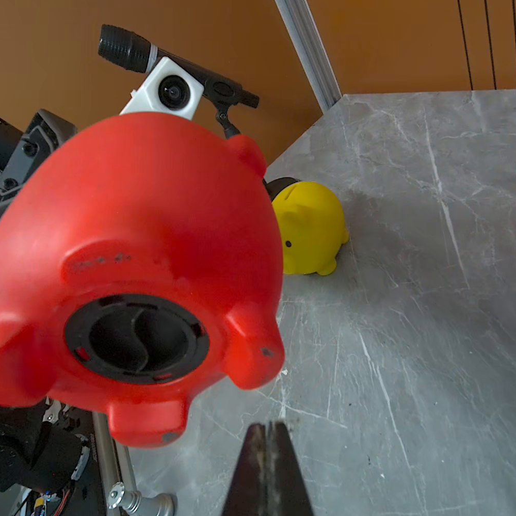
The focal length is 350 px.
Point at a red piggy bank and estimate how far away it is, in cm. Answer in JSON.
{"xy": [129, 280], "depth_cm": 9.1}
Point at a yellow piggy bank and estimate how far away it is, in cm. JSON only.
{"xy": [308, 207], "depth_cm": 41.5}
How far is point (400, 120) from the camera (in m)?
0.609
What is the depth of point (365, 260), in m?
0.435
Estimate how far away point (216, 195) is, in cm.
10.6
